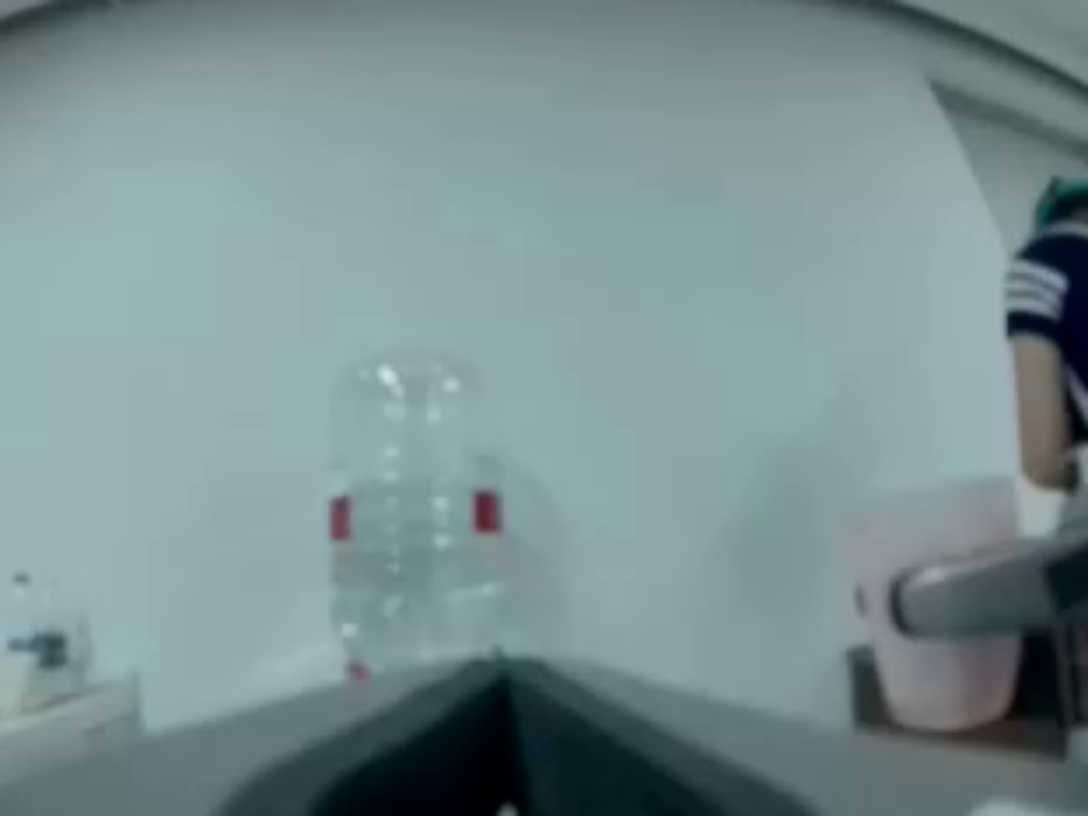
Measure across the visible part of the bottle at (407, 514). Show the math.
Real size ~ 22.5 cm
Endpoints: (329, 518), (503, 510)
Apparent size = sqrt((503 - 329)**2 + (518 - 510)**2) = 174 px
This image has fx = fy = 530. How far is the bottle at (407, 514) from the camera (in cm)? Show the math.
Distance from the camera = focal length * real size / apparent size = 530 * 22.5 / 174 = 68.5 cm
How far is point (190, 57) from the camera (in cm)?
124.7
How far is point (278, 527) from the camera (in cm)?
89.9
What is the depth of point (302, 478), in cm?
93.0
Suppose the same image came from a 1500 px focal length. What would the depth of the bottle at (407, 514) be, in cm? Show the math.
Distance from the camera = focal length * real size / apparent size = 1500 * 22.5 / 174 = 194.0 cm
